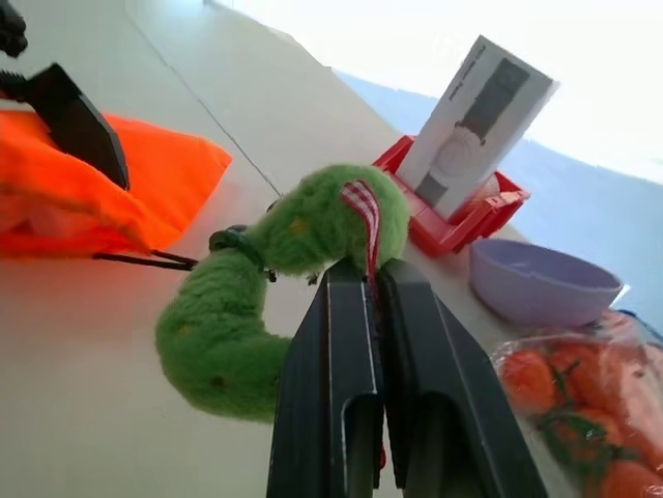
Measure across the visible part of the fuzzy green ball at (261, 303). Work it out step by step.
True size ≈ 7.0 cm
Edge pixels: (187, 400), (367, 165)
Size in pixels = √((367 - 187)² + (400 - 165)²) = 296 px
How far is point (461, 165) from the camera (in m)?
0.41
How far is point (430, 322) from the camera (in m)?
0.07
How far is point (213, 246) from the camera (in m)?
0.12
